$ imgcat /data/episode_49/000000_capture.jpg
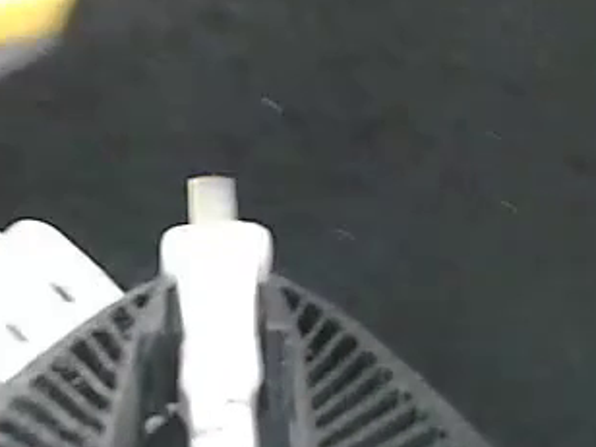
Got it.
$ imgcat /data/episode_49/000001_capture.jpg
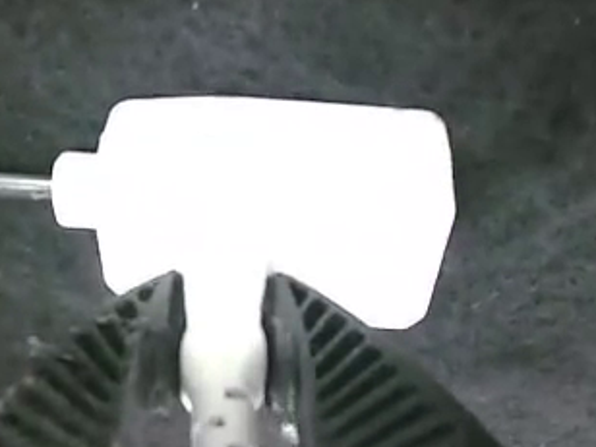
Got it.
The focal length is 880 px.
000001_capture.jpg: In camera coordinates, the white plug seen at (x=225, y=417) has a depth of 123 millimeters.
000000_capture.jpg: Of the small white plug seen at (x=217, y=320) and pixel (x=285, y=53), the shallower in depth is the small white plug seen at (x=217, y=320).
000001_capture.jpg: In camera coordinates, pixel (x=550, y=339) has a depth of 165 millimeters.
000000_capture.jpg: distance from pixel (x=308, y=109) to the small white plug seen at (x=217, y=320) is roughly 111 millimeters
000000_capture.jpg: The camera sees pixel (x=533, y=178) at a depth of 224 millimeters.
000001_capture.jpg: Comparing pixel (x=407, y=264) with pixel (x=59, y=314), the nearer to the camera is pixel (x=407, y=264).
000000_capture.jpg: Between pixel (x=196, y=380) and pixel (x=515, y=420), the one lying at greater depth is pixel (x=515, y=420).
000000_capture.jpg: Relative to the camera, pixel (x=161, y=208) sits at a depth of 208 millimeters.
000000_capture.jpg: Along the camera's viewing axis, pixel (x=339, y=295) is 207 millimeters out.
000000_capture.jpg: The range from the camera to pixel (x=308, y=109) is 220 millimeters.
